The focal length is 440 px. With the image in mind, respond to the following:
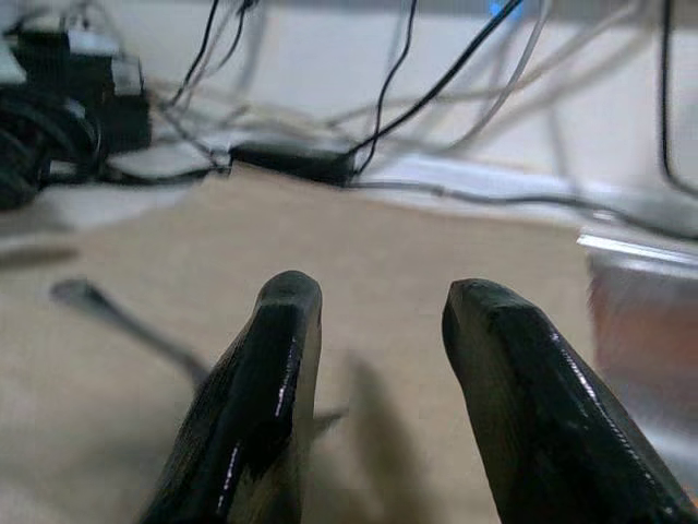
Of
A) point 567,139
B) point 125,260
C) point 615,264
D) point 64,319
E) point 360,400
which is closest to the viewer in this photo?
point 360,400

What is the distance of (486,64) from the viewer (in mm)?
435

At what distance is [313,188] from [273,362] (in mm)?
384

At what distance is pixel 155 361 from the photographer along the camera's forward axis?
0.189 meters

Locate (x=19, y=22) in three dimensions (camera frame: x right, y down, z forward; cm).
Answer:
(-38.8, -27.3, 51.0)

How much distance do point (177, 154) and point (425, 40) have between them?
0.314 meters

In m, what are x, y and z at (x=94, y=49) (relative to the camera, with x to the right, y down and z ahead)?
(-0.285, -0.229, 0.482)

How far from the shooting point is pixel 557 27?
0.407m

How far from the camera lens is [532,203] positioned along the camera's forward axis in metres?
0.459

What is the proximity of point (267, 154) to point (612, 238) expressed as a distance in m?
0.353

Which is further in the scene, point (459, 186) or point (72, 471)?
point (459, 186)

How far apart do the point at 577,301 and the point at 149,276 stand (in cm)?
25.8

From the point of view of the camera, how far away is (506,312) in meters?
0.074

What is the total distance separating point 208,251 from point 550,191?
0.352m

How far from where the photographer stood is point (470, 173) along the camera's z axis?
1.562ft

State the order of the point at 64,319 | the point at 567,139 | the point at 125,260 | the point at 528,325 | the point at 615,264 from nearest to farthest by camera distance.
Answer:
the point at 528,325
the point at 64,319
the point at 125,260
the point at 615,264
the point at 567,139

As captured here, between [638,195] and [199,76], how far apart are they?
20.48 inches

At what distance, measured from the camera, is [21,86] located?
1.489ft

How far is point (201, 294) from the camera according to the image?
0.243 metres

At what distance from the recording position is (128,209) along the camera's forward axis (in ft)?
1.177

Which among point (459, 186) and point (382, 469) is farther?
point (459, 186)

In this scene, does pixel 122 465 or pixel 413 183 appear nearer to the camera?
pixel 122 465

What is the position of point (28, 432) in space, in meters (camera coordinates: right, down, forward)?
(-0.112, 0.062, 0.150)
